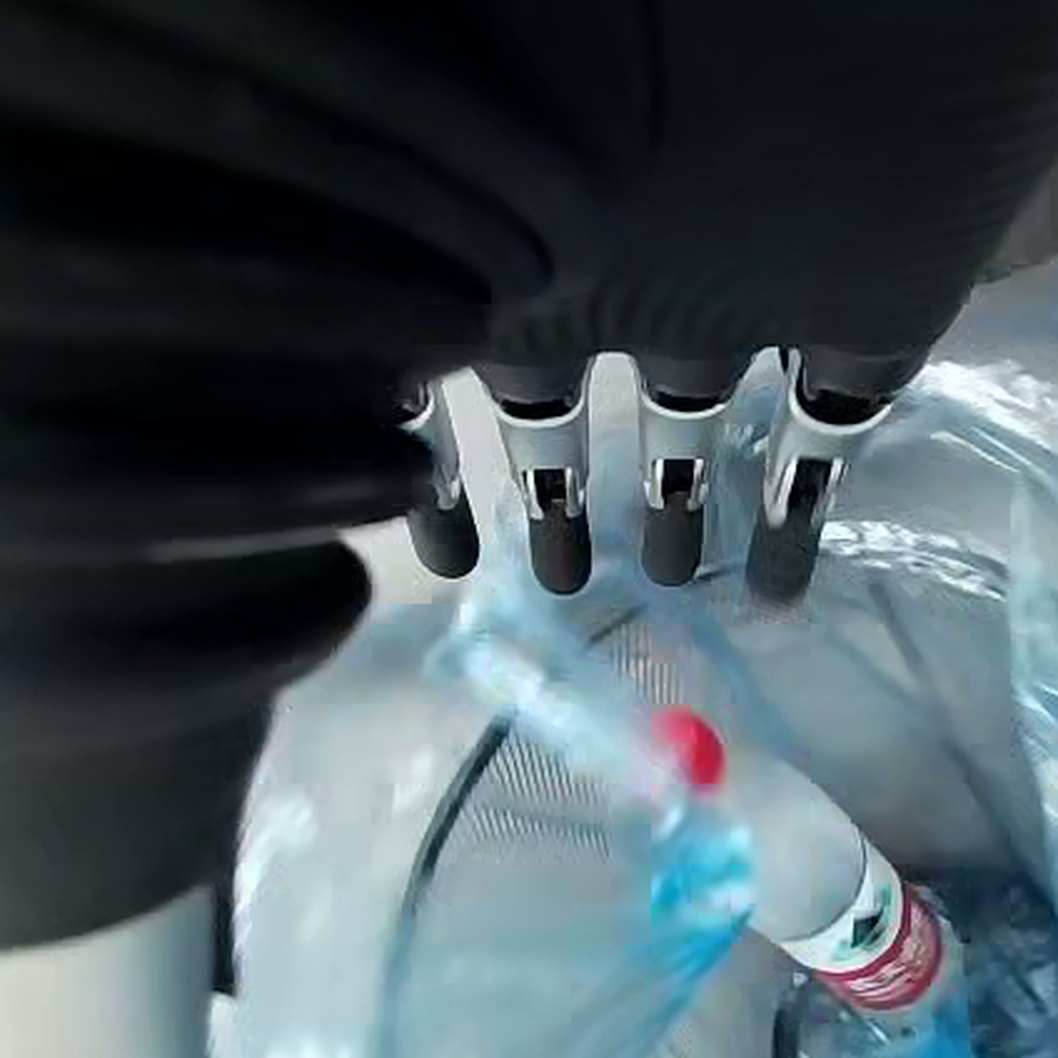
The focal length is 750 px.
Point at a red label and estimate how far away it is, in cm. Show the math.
Location: (897, 976)
Edges: (850, 1001), (934, 919)
Size in the image = √((934 − 850)² + (1001 − 919)²) = 117 px
True size ≈ 4.0 cm
Depth = focal length × true size / size in the image = 750 × 4.0 / 117 = 25.6 cm
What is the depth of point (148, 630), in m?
0.060
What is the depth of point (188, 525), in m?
0.057
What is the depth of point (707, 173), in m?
0.062
